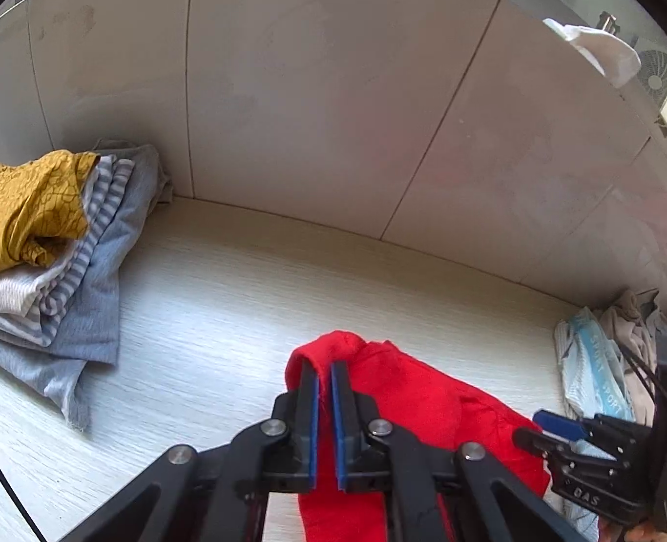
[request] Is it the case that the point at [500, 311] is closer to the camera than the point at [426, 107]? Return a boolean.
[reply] false
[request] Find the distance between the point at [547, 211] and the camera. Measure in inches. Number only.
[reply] 9
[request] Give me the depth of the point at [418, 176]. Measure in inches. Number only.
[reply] 9
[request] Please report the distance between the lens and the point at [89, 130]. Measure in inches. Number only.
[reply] 7
